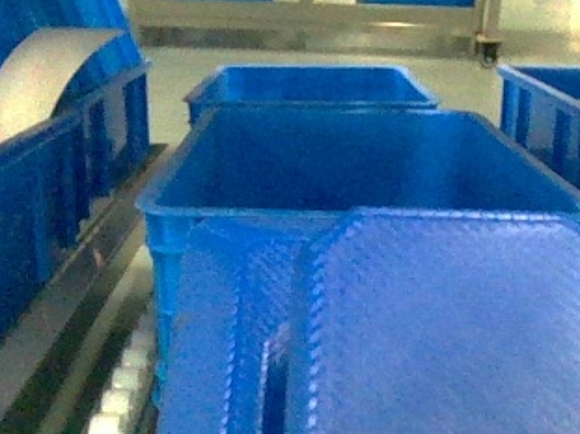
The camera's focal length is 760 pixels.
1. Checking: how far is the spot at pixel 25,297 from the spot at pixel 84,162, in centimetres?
24.4 centimetres
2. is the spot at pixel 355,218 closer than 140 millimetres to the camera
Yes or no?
Yes
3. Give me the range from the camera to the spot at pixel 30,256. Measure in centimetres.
75.6 centimetres
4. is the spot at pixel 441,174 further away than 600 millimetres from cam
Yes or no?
Yes
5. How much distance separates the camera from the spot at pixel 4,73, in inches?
33.8 inches
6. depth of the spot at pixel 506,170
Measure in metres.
0.717 metres
